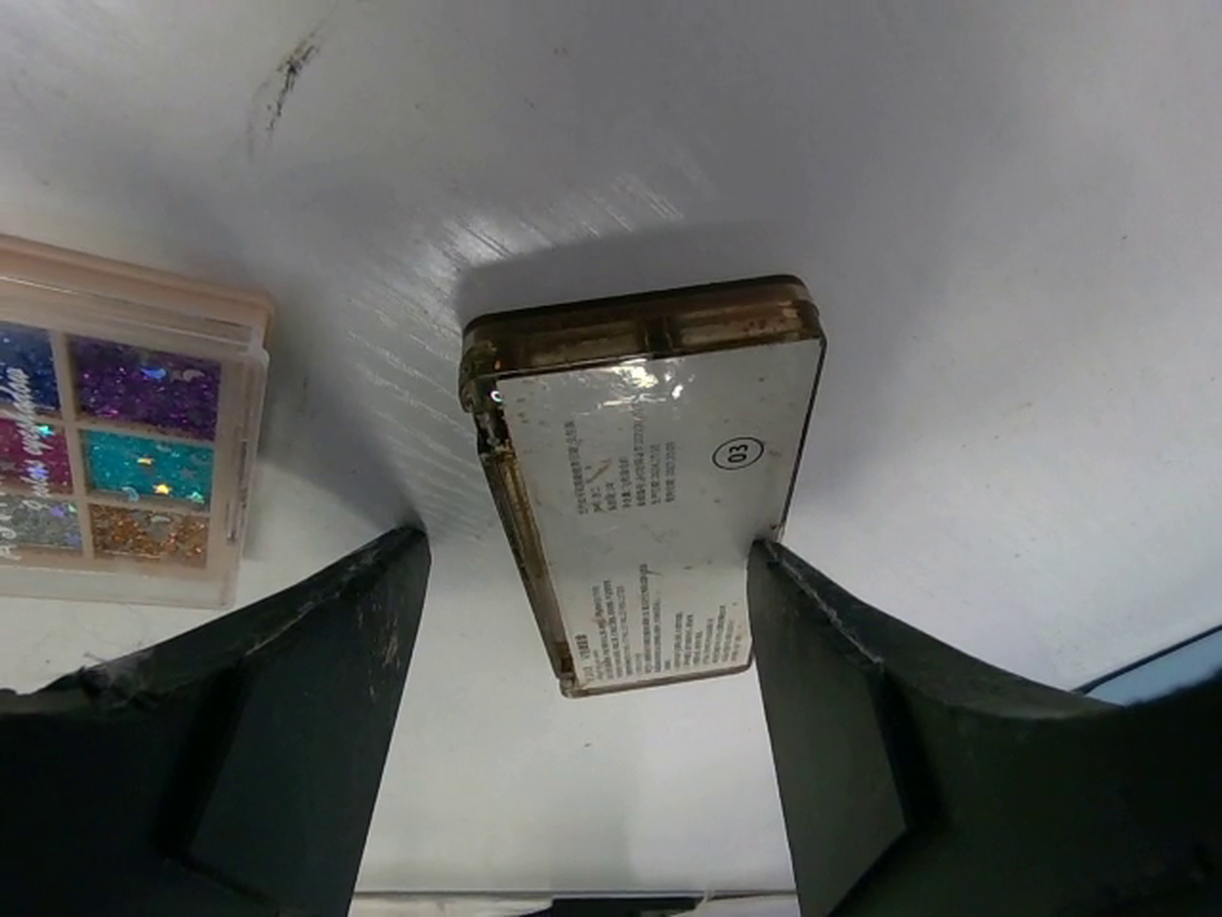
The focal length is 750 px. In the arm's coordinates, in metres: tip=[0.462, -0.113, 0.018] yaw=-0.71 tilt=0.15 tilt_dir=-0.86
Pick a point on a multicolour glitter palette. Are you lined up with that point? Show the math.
Multicolour glitter palette: pixel (134, 367)
Going straight down, the gripper lands at: (580, 549)
Offset right in the image ≈ -0.057 m
Offset up in the image ≈ 0.059 m
Image right, in the arm's axes = (cos(yaw), sin(yaw)) = (cos(-0.71), sin(-0.71)) = (0.758, -0.652)
Image up, in the arm's axes = (-sin(yaw), cos(yaw)) = (0.652, 0.758)
Move = offset right * image right + offset up * image up = -0.057 * (0.758, -0.652) + 0.059 * (0.652, 0.758) = (-0.005, 0.082) m
Target = tip + move = (0.462, -0.113) + (-0.005, 0.082) = (0.457, -0.031) m
Distance to move = sqrt((-0.005)^2 + 0.082^2) = 0.082 m
Lined up (within 0.02 m)? 0.082 >= 0.02, so no
